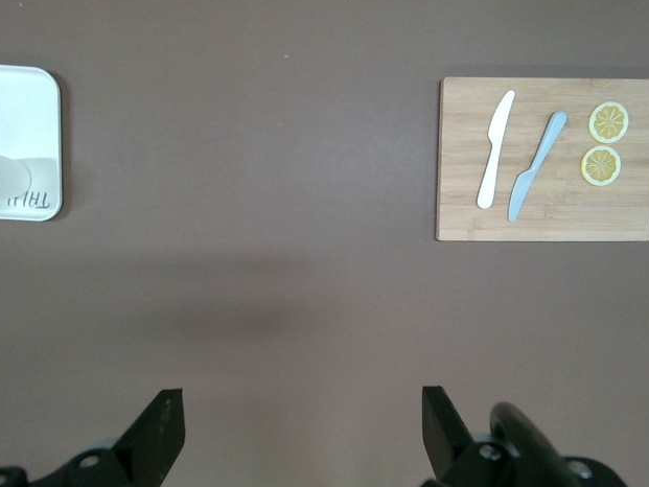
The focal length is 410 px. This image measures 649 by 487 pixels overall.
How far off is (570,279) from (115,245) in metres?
0.711

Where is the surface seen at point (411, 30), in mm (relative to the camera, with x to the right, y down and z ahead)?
(127, -312, 589)

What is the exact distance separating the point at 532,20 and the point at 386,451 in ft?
2.318

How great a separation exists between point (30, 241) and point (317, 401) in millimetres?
511

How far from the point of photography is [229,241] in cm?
62.2

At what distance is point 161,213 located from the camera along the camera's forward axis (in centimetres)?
61.7

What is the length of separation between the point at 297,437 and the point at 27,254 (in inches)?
20.16

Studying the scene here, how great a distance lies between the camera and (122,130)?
1.981ft

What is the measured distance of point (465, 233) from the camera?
0.606 m

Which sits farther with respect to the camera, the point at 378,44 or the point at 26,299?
the point at 26,299

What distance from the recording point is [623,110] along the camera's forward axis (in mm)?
592

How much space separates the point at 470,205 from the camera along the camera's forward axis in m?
0.601

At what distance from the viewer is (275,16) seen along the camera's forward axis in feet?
1.926

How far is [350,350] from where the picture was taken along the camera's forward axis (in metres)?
0.641

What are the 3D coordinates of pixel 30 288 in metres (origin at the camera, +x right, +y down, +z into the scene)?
(-0.458, 0.071, 0.629)

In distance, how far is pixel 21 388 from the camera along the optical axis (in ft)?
2.123

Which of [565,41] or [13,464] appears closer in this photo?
[565,41]

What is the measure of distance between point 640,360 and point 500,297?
0.258 metres

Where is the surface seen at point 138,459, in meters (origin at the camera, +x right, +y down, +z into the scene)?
(-0.053, 0.062, 0.115)

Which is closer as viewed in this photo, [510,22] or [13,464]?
[510,22]

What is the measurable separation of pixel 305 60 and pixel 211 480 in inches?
26.94
